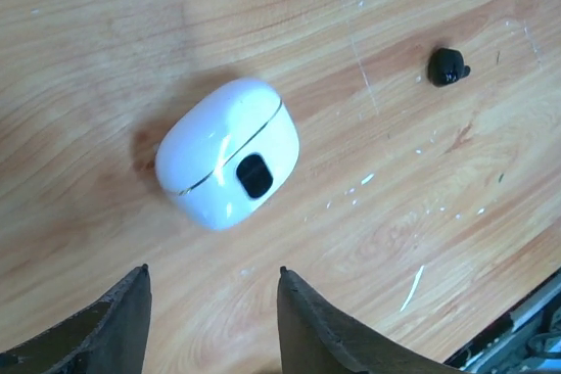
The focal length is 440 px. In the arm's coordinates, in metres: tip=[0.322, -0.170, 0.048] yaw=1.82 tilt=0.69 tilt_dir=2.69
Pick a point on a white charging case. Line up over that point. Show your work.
White charging case: at (227, 154)
Spot straight below the gripper: (171, 236)
Offset right in the picture ~ 0.011 m
Offset up in the picture ~ 0.039 m
Picture right, in the arm's axes = (cos(yaw), sin(yaw)) = (cos(1.82), sin(1.82)) = (-0.247, 0.969)
Picture up, in the arm's axes = (-sin(yaw), cos(yaw)) = (-0.969, -0.247)
Move = offset right * picture right + offset up * picture up = 0.011 * (-0.247, 0.969) + 0.039 * (-0.969, -0.247) = (-0.041, 0.001) m
Target = tip + move = (0.322, -0.170) + (-0.041, 0.001) = (0.281, -0.169) m
Distance to move = sqrt((-0.041)**2 + 0.001**2) = 0.041 m
Lined up before the move (within 0.02 m)? 0.041 >= 0.02, so no
